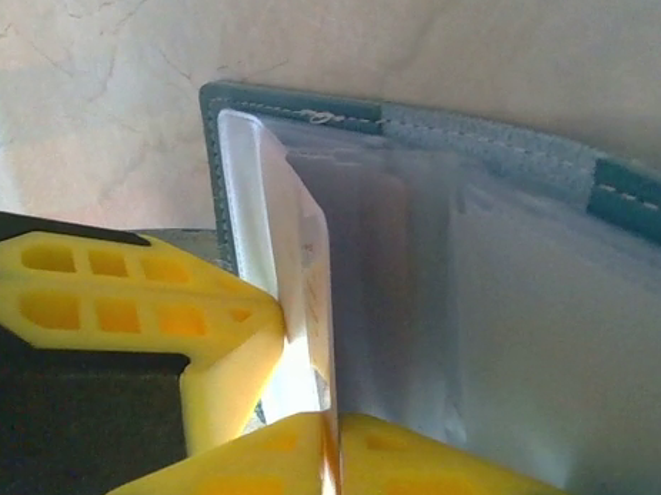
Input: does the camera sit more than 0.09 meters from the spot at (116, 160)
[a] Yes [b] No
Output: a
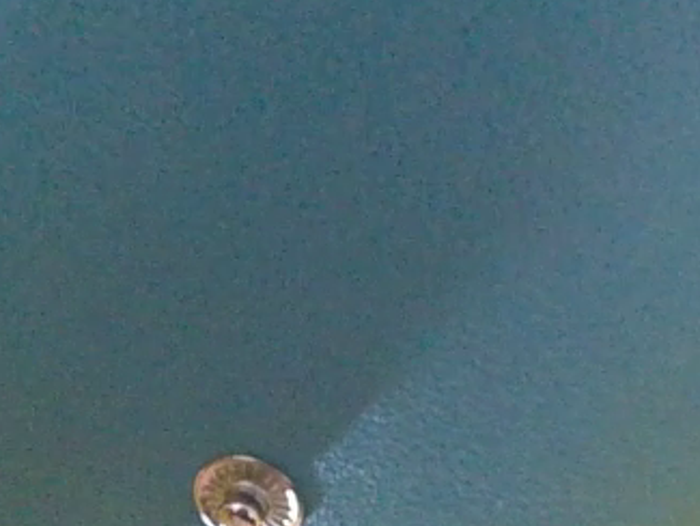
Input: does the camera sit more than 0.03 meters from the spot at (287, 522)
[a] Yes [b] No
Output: a
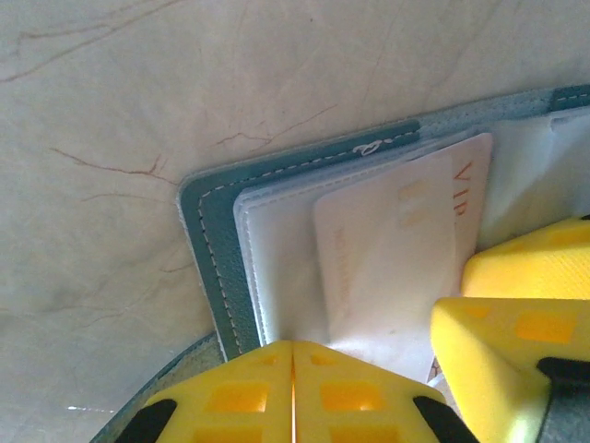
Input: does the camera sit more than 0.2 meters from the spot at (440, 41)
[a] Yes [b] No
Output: b
